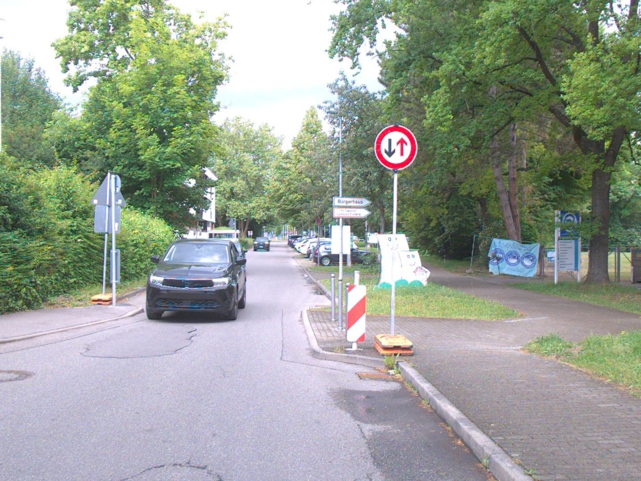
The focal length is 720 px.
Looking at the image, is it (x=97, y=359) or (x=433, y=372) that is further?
(x=97, y=359)

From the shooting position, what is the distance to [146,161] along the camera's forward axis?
3065 cm

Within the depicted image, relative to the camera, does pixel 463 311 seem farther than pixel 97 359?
Yes

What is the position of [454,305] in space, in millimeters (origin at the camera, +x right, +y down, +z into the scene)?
(3423, 1594, 18495)

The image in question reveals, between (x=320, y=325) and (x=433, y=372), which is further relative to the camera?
(x=320, y=325)

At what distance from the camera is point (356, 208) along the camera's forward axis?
1054 inches

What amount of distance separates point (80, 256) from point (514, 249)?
26.2 m

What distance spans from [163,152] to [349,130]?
977 centimetres

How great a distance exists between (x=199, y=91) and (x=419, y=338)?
26.3 meters

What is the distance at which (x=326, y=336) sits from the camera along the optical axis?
475 inches

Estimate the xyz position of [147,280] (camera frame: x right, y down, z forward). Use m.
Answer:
(-5.65, 1.23, 23.39)

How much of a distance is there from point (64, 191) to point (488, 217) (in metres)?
30.3

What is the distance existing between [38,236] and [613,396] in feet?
40.9

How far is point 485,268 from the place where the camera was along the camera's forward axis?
40008mm

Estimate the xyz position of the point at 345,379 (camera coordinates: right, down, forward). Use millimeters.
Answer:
(294, 1556, 8471)

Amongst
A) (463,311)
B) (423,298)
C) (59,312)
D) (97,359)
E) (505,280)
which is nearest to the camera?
(97,359)

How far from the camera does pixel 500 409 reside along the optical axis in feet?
20.9

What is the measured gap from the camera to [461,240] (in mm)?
48948

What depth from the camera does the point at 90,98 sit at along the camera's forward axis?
3396cm

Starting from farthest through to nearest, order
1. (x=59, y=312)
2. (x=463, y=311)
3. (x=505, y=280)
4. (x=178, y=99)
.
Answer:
(x=505, y=280) > (x=178, y=99) > (x=463, y=311) > (x=59, y=312)

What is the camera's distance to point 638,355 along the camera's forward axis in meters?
8.34

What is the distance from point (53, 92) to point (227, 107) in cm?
954

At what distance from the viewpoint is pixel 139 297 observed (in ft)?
66.3
